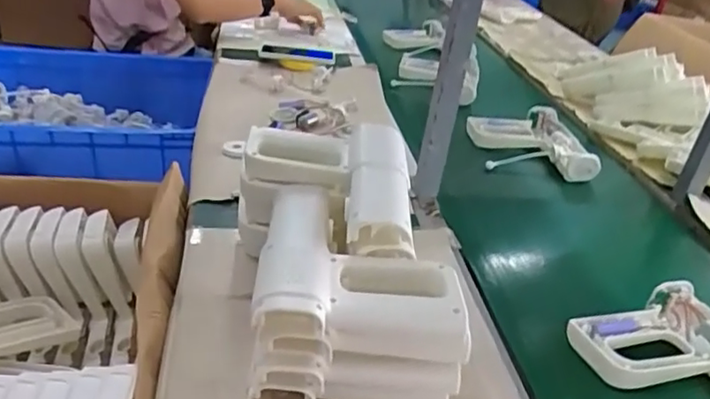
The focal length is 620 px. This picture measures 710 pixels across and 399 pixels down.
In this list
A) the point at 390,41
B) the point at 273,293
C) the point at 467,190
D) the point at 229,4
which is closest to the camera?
the point at 273,293

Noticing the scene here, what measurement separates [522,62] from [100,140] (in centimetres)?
107.4

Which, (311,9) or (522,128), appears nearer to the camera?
(522,128)

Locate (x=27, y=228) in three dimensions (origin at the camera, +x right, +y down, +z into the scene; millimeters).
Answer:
(-432, 38, 821)

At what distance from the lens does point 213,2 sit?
1489 millimetres

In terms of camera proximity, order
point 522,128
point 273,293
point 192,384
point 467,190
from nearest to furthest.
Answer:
1. point 273,293
2. point 192,384
3. point 467,190
4. point 522,128

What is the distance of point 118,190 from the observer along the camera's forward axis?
0.854 m

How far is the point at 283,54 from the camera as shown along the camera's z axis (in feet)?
4.675

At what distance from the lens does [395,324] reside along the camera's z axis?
529mm

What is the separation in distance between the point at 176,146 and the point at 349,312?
0.720 m

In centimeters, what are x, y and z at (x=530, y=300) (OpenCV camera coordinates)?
(33.9, 19.5, 120.1)

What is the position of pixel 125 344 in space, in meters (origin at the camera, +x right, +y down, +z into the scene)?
(-0.294, 0.187, 0.799)

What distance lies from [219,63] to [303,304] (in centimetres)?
98.5

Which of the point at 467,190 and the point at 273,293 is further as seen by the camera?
the point at 467,190

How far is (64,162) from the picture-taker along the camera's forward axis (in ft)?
3.796

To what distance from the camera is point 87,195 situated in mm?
846

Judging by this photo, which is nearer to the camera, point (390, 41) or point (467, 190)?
point (467, 190)

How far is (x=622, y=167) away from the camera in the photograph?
3.647 feet

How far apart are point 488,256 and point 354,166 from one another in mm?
619

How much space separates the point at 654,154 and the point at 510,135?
0.813 feet

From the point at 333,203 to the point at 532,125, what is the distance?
622 mm

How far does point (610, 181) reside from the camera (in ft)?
3.621

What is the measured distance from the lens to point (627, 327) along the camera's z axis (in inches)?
27.06
